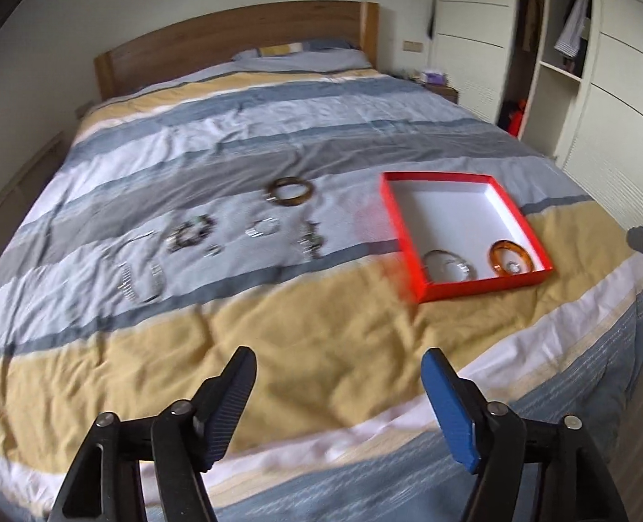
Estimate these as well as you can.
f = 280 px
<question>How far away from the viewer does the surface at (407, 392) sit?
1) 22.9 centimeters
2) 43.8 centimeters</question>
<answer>1</answer>
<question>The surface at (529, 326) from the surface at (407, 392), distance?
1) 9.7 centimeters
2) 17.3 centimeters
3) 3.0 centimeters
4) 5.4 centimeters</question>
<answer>2</answer>
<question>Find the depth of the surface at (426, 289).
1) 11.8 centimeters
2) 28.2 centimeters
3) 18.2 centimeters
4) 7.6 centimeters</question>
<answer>2</answer>
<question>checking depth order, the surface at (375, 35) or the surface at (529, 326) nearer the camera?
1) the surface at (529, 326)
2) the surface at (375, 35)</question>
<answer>1</answer>
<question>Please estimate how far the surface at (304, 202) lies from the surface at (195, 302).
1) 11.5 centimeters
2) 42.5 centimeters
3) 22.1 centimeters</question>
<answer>3</answer>
